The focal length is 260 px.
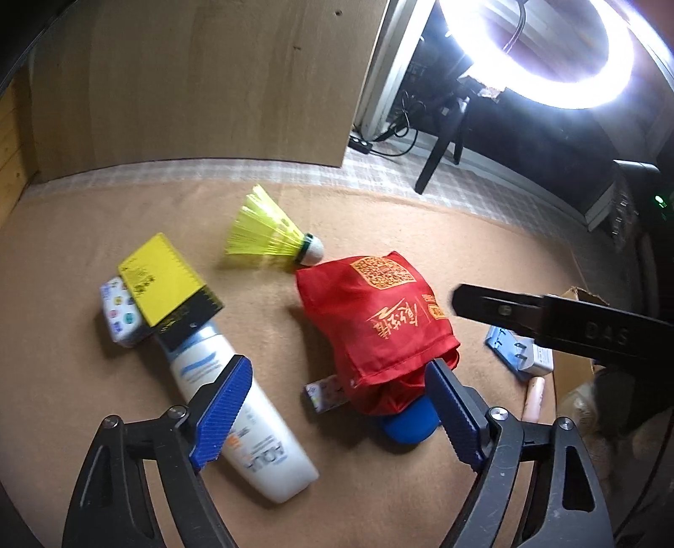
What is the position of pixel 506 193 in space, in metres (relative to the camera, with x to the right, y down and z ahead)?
(0.360, -0.200, 0.443)

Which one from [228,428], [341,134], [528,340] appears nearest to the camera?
[228,428]

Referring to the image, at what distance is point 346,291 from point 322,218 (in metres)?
0.114

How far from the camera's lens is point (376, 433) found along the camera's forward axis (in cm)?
16.7

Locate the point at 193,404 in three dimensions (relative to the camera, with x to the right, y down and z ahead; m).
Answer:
(-0.051, 0.041, 0.074)

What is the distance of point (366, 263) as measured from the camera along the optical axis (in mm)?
190

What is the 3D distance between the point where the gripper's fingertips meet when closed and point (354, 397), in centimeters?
3.5

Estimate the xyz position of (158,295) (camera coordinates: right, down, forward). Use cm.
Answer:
(-12.6, 0.6, 15.0)

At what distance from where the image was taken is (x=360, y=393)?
141 millimetres

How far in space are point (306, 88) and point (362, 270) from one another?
0.228 metres

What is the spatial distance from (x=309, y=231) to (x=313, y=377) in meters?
0.138

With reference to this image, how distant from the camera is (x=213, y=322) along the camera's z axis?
16.4 cm

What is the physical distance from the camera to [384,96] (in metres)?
0.309

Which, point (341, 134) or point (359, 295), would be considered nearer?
point (359, 295)

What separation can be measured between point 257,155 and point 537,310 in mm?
331

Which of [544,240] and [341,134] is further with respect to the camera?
[544,240]

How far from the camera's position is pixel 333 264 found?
0.636 ft

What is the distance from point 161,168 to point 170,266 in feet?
0.648

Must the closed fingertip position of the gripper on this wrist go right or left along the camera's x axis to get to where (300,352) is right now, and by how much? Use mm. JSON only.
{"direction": "left", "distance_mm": 28}

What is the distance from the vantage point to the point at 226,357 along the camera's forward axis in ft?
0.490

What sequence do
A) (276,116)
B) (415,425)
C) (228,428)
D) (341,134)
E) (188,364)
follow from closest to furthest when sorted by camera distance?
(228,428) → (188,364) → (415,425) → (276,116) → (341,134)

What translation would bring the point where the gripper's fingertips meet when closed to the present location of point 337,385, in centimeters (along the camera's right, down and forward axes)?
(0.0, 3.3, 4.0)

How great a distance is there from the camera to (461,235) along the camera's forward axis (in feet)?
1.002

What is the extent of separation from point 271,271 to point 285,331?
5.5 cm

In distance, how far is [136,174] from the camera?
0.791ft

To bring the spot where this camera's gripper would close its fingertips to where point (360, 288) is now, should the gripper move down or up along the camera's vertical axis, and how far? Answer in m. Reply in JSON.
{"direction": "up", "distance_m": 0.034}

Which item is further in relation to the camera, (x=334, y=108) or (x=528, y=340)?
(x=334, y=108)
